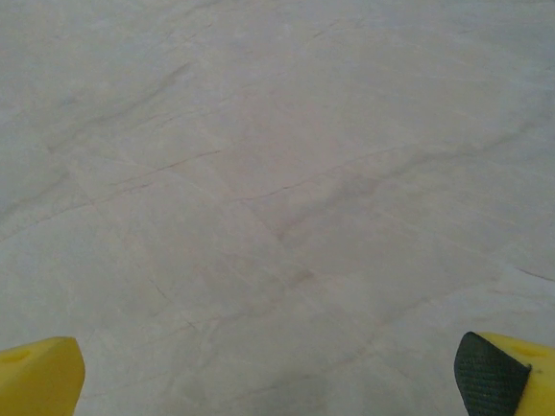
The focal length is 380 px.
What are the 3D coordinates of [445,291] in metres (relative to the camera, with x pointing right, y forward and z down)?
(0.072, 0.164, 0.036)

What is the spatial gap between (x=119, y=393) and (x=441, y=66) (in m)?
0.24

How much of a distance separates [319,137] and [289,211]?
1.85 inches

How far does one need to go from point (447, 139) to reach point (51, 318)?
211mm

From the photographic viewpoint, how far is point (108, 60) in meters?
0.23

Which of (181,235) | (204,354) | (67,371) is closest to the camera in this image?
(67,371)

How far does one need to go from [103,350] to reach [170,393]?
3.5 cm

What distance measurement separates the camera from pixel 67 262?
0.568ft

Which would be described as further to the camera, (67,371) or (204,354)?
(204,354)

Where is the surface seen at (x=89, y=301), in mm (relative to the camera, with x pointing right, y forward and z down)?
(-84, 165, 42)

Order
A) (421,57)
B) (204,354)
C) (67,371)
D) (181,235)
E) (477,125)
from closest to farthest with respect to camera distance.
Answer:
(67,371), (204,354), (181,235), (477,125), (421,57)

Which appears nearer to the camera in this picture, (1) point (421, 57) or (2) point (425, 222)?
(2) point (425, 222)

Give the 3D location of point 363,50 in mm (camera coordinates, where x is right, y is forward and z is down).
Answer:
(52, 232, -96)

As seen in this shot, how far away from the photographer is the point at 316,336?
0.16 m

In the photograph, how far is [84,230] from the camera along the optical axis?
0.593ft

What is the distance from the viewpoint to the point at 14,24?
0.835 ft

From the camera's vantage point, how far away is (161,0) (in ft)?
0.86

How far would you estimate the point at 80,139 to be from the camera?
207 mm

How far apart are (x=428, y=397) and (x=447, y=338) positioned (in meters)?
0.02

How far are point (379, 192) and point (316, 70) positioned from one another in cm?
8.8

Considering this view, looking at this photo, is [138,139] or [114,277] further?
[138,139]

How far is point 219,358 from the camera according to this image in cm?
15.3

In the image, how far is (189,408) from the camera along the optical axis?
0.14 m
